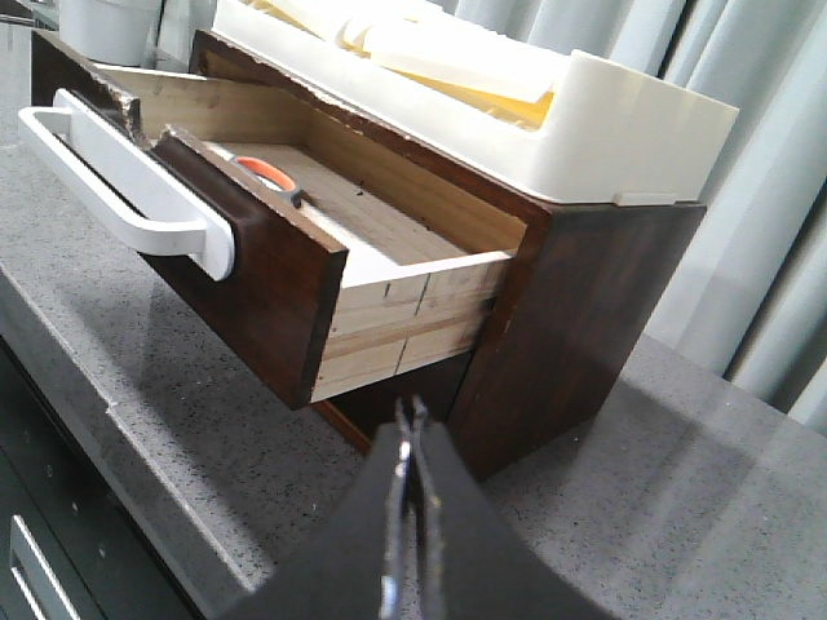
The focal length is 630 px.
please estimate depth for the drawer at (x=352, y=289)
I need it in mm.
It's about 265 millimetres away.

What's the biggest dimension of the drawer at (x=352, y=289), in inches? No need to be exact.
13 inches end to end.

